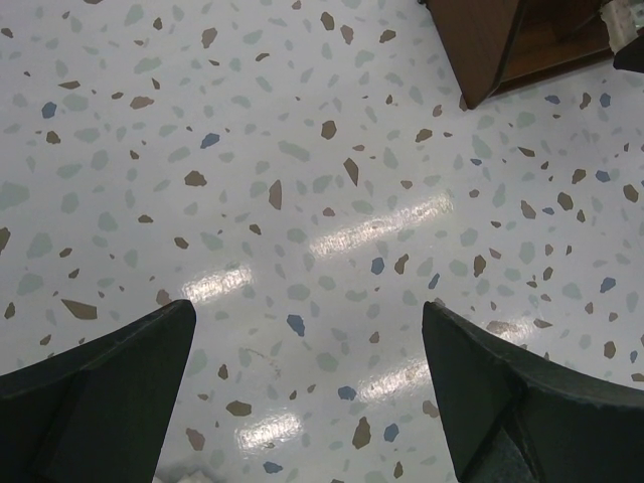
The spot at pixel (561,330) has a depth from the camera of 36.3 cm.
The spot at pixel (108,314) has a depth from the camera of 33.2 cm.
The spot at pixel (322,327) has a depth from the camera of 34.6 cm.
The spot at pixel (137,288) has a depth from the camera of 33.7 cm.
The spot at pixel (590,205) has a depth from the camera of 38.2 cm.
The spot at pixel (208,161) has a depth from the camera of 35.6 cm.
